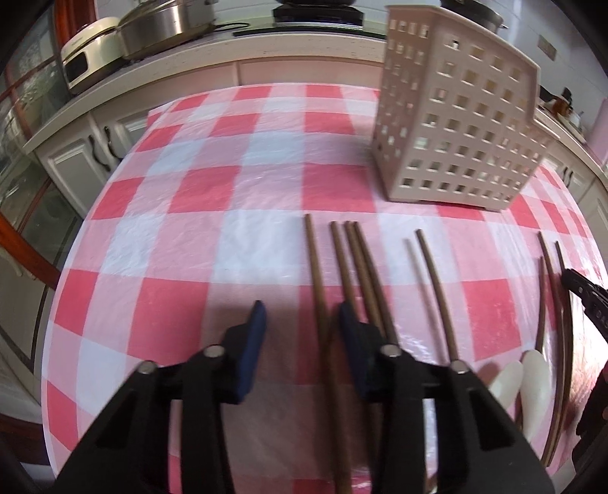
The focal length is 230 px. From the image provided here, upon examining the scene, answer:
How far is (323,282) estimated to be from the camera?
0.140 meters

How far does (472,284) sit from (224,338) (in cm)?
16.3

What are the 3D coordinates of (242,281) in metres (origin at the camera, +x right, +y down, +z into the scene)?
(-0.038, 0.019, 0.141)

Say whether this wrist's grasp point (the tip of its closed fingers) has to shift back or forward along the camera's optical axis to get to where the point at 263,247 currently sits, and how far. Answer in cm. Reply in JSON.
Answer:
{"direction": "forward", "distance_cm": 2.3}

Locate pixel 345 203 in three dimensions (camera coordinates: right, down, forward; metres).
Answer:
(0.032, -0.035, 0.174)

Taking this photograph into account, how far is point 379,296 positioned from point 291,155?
0.491ft

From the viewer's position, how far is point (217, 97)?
309 mm

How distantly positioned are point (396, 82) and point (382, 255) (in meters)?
0.124

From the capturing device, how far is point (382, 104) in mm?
161

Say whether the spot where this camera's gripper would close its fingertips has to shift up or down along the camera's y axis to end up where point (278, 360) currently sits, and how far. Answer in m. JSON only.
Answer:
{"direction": "down", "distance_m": 0.024}

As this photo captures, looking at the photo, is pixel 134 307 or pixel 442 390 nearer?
pixel 442 390

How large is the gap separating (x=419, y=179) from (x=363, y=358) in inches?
5.28

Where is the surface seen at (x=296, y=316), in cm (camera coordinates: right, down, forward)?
(-0.4, 3.7, 12.9)

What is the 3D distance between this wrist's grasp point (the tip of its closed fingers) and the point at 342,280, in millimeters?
30

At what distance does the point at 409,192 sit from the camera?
163mm

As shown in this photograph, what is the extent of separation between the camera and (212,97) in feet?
1.025

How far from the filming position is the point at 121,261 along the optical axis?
0.484 feet

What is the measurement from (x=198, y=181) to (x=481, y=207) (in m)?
0.269

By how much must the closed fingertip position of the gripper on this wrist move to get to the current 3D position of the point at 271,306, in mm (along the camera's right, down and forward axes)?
(-18, -2, 2)

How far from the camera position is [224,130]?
9.50 inches

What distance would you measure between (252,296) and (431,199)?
0.156m

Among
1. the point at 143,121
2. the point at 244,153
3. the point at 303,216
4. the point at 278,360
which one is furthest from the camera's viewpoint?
the point at 143,121

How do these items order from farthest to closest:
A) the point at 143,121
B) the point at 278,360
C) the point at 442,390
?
the point at 143,121 > the point at 278,360 > the point at 442,390

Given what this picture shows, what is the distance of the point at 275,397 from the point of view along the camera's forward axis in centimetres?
10.5

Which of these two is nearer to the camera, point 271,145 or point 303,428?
point 303,428

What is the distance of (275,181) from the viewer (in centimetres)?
18.7
